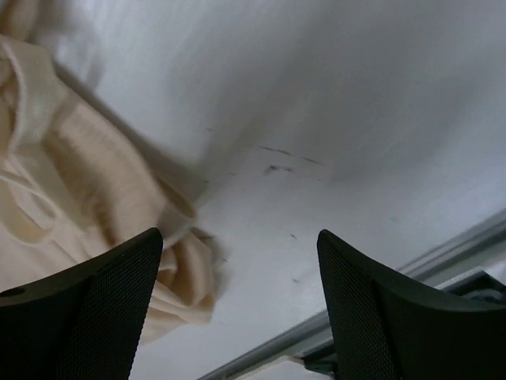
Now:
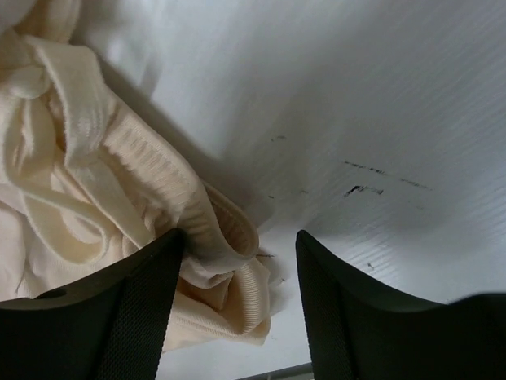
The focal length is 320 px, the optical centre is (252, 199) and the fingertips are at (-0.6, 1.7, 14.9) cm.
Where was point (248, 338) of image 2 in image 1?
[196, 311]
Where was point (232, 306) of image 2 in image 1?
[181, 282]
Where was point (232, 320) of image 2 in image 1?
[180, 295]
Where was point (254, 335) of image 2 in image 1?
[201, 308]
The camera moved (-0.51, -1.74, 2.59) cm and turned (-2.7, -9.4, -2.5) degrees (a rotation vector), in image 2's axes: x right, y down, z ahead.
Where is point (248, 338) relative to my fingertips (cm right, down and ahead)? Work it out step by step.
Same point in image 1: (196, 311)
Lens distortion: small
With the camera's turn undone = (196, 311) rotated by (2.7, 9.4, 2.5) degrees = (245, 291)
Shift in y = 291 − 338 = -47 px
Pixels from centre = 291 − 199 = 92 px
Depth = (focal length × move down − pixels from centre × move ahead) ÷ shift = (320 × (-1.74) − 92 × 2.59) ÷ (-47) = (-556.8 − 238.28) ÷ (-47) = -795.08 ÷ (-47) = 16.9 cm
Right of the camera = (x − centre x) × depth ÷ focal length = (248 − 252) × 16.9 ÷ 320 = -0.2 cm
Down from the camera = (y − centre y) × depth ÷ focal length = (338 − 199) × 16.9 ÷ 320 = 7.3 cm
Offset = (right, down, depth) − fingertips = (-0.2, 7.3, 16.9) − (-0.6, 1.7, 14.9) = (0.4, 5.6, 2.0) cm
Between the fingers? no
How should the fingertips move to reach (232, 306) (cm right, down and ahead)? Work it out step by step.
Same point in image 1: (181, 282)
Lens distortion: small
With the camera's turn undone = (181, 282) rotated by (2.7, 9.4, 2.5) degrees = (232, 262)
Shift in y = 262 − 306 = -44 px
Pixels from centre = 262 − 199 = 63 px
Depth = (focal length × move down − pixels from centre × move ahead) ÷ shift = (320 × (-1.74) − 63 × 2.59) ÷ (-44) = (-556.8 − 163.17) ÷ (-44) = -719.97 ÷ (-44) = 16.4 cm
Right of the camera = (x − centre x) × depth ÷ focal length = (232 − 252) × 16.4 ÷ 320 = -1.0 cm
Down from the camera = (y − centre y) × depth ÷ focal length = (306 − 199) × 16.4 ÷ 320 = 5.5 cm
Offset = (right, down, depth) − fingertips = (-1.0, 5.5, 16.4) − (-0.6, 1.7, 14.9) = (-0.4, 3.8, 1.5) cm
Between the fingers? no
